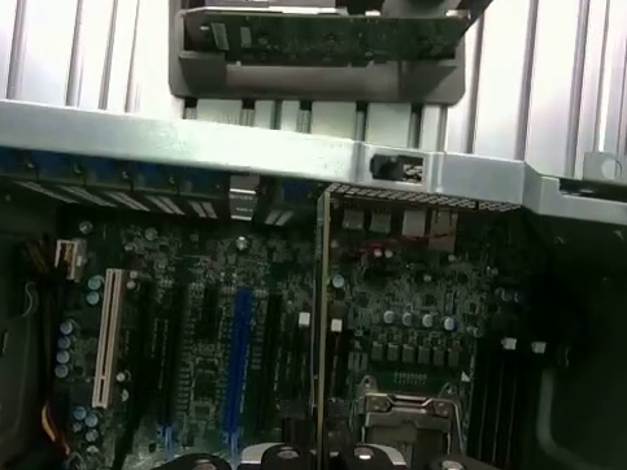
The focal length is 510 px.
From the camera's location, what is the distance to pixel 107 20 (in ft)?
1.132

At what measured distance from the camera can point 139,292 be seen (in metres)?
0.321

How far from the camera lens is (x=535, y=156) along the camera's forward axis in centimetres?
38.5

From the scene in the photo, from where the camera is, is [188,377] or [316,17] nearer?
[316,17]

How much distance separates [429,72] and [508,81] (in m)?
0.078

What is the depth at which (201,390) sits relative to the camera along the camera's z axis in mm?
325

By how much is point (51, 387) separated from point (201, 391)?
0.095m

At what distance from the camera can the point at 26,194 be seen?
267mm

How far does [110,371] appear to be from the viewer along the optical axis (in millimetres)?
304

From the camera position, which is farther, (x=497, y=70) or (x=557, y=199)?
(x=497, y=70)

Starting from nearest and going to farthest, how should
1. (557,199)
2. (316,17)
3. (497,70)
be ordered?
(557,199) → (316,17) → (497,70)

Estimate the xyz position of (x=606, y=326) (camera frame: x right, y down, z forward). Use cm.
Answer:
(17.2, 5.4, 30.8)

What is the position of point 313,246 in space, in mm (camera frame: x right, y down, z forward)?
(0, 8, 342)

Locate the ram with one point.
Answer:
(319, 334)

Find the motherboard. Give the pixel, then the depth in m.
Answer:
(217, 320), 0.329 m

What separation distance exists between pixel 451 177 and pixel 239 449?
22.7 cm

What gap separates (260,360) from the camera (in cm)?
33.1

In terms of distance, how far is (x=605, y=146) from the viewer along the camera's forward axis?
1.295ft

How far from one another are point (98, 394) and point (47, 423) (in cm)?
3.3
